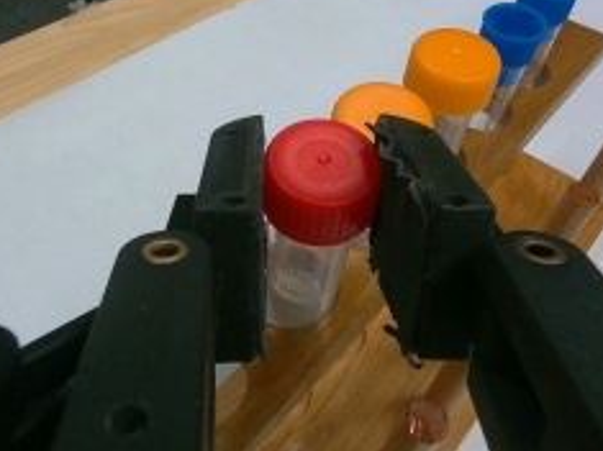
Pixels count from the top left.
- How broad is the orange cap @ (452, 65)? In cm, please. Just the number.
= 2.0
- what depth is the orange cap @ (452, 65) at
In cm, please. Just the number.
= 12.7
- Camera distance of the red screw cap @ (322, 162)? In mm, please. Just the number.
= 94
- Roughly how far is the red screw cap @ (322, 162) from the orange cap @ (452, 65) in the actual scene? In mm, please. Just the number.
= 51
